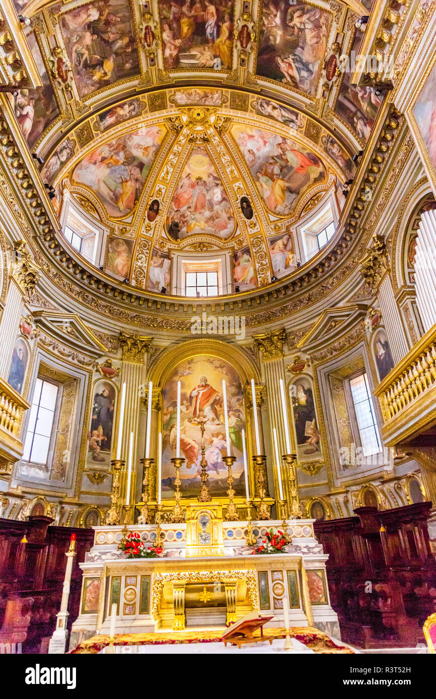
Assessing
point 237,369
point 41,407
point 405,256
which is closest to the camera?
point 405,256

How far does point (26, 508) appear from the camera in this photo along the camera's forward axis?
10.6 m

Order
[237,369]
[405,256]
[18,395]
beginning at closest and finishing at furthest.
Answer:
[18,395] < [405,256] < [237,369]

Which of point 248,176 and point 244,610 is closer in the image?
point 244,610

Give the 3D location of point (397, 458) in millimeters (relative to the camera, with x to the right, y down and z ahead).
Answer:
(4055, 2474, 9531)

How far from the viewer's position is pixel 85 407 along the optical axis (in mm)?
13500

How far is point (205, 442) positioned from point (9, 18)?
39.8ft

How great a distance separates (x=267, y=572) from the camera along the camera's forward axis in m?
7.59

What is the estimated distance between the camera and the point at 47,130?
12.2m

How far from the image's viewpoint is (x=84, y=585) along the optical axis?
26.7ft

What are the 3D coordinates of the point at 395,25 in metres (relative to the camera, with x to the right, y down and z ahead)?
(3.42, -6.22, 8.10)

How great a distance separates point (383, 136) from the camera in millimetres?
9961

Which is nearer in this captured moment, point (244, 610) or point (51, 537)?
point (244, 610)

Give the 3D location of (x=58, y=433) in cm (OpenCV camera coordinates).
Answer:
(-489, 257, 1294)

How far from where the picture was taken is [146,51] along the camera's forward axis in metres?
13.3

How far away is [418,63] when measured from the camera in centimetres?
732

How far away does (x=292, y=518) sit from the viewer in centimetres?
954

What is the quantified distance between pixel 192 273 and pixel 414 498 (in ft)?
41.6

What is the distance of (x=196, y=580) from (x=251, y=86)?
581 inches

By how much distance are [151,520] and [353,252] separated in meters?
10.2

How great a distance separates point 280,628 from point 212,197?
53.4 feet

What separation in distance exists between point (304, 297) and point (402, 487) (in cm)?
771

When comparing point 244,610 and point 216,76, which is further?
point 216,76
